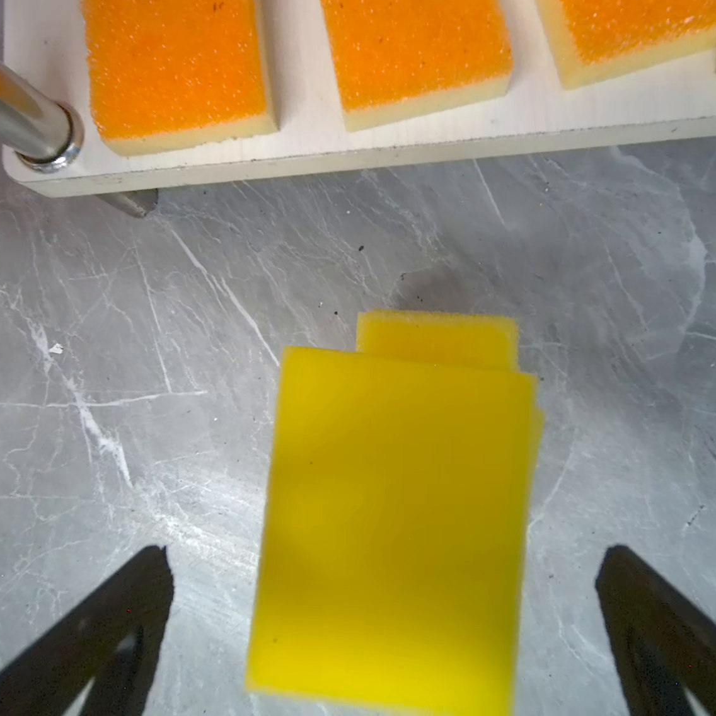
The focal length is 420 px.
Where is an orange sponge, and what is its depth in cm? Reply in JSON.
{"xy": [418, 36], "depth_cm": 16.6}
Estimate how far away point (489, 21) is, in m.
0.17
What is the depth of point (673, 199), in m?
0.24
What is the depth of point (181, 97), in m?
0.17
